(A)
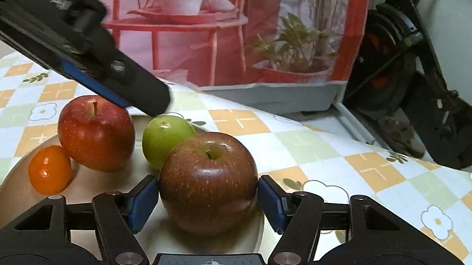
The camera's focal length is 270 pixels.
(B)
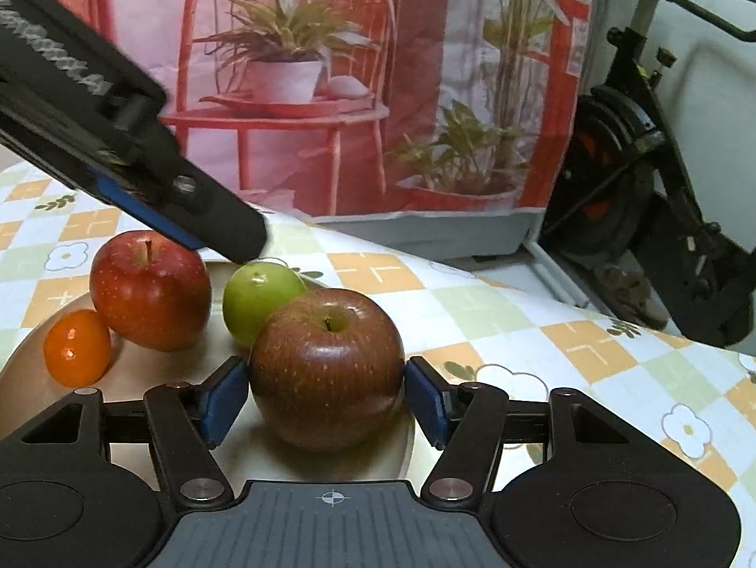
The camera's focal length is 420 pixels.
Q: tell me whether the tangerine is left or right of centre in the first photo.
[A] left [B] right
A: A
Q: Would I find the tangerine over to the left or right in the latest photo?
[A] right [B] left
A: B
